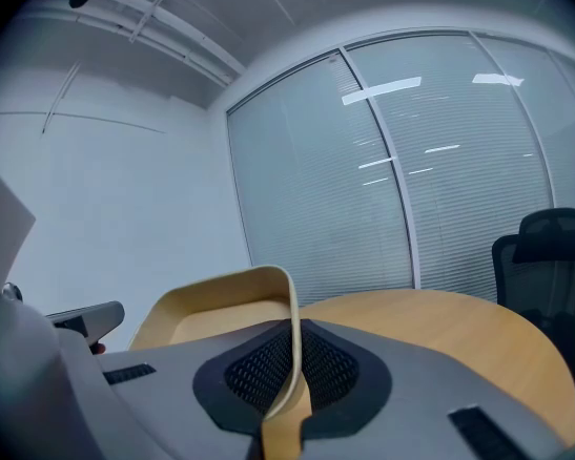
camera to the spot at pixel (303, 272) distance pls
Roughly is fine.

roughly 911 millimeters

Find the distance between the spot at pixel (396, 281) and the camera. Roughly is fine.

roughly 669 millimeters

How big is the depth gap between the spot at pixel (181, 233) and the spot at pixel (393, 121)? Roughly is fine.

roughly 273 millimeters

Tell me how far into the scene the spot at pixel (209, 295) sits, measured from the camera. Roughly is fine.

roughly 143 millimeters

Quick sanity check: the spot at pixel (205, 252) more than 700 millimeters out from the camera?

yes

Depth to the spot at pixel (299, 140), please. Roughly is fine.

roughly 878 millimeters

